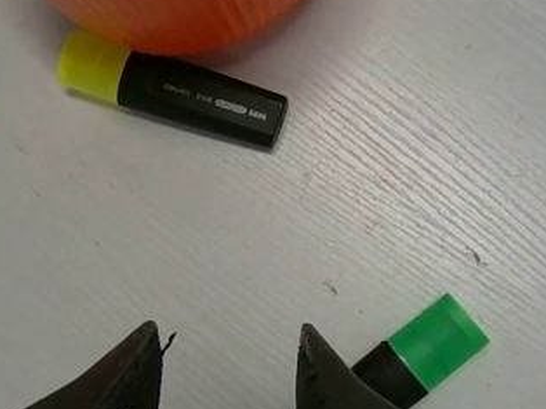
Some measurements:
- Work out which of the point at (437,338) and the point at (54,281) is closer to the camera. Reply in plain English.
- The point at (437,338), I think.
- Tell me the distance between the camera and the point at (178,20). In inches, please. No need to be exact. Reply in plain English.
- The depth is 10 in.
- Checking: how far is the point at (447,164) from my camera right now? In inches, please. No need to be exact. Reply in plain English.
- 12 in or so.
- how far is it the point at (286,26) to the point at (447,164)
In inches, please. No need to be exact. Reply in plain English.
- roughly 4 in
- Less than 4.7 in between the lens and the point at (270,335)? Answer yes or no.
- no
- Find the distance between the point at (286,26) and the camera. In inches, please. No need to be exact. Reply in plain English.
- That's 12 in.
